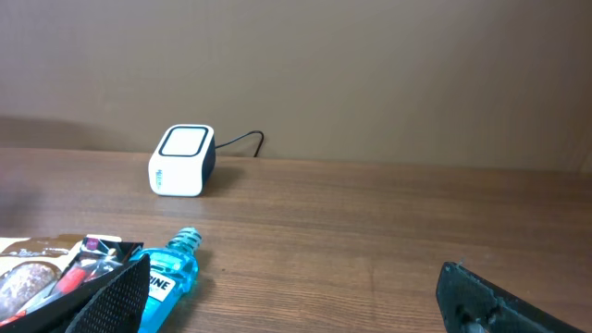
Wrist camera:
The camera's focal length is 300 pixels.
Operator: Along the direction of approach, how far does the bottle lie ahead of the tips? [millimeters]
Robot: 163 millimetres
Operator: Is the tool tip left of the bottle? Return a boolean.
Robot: false
